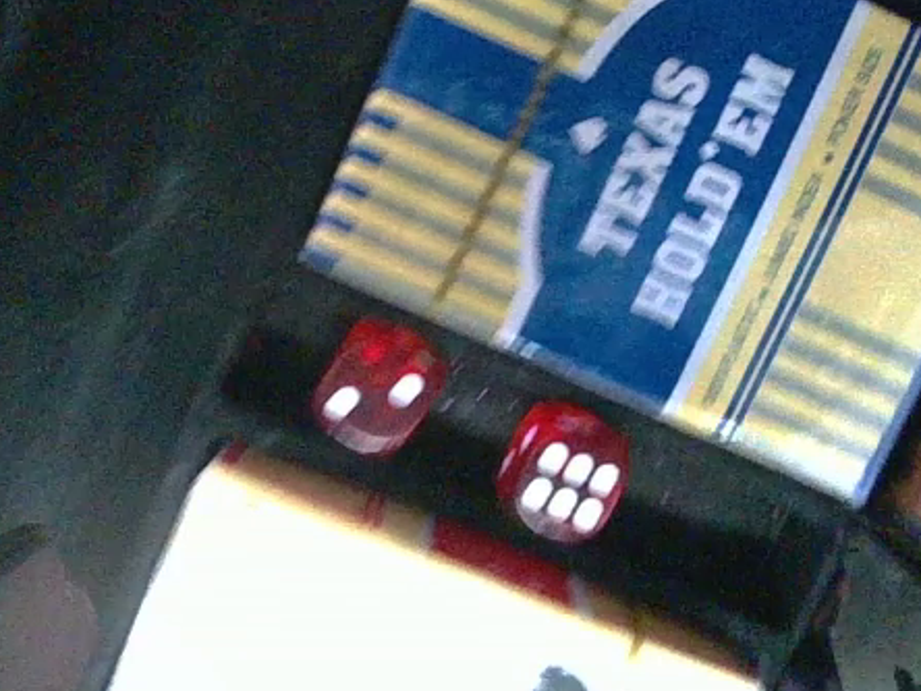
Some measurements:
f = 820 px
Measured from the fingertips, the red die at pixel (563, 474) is 35 mm away.
